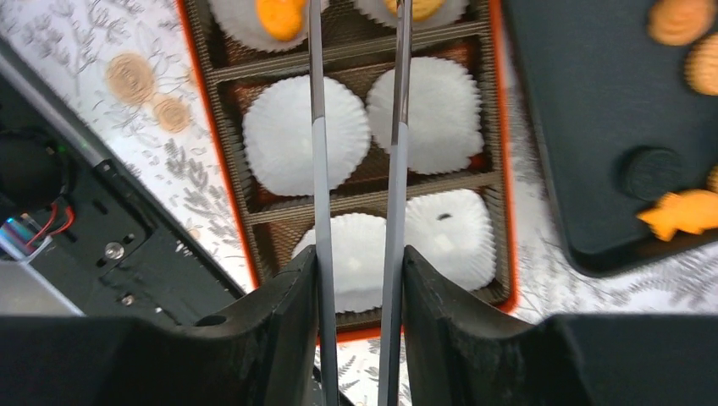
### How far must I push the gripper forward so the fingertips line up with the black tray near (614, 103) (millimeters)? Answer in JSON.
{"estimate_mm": 177}

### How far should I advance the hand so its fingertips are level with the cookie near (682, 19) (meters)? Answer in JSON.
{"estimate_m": 0.205}

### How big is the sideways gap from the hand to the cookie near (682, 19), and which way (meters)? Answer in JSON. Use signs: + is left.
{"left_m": -0.243}

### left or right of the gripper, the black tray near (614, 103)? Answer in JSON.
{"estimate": "right"}

